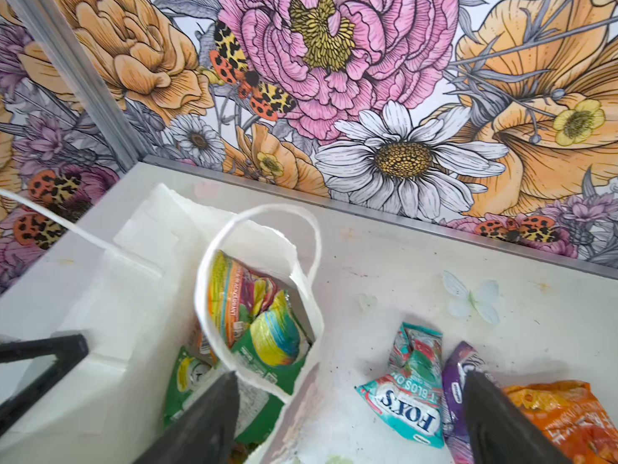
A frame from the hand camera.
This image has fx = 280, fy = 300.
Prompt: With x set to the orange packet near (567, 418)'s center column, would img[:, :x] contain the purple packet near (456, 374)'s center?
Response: yes

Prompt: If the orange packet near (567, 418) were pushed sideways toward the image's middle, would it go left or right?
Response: left

